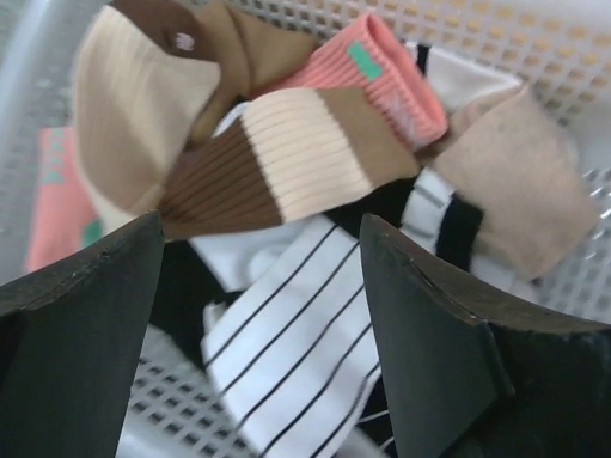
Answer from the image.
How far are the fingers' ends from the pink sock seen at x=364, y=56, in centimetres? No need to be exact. Distance from the claw tips to the pink sock seen at x=364, y=56 is estimated at 14 centimetres.
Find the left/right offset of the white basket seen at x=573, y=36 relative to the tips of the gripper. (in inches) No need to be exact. The TCP must translate sideways to align with the white basket seen at x=573, y=36, by 5 inches to the right.
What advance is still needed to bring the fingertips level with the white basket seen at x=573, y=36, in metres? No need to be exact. Measured along the approach axis, the fingertips are short of the white basket seen at x=573, y=36 by 0.09 metres.
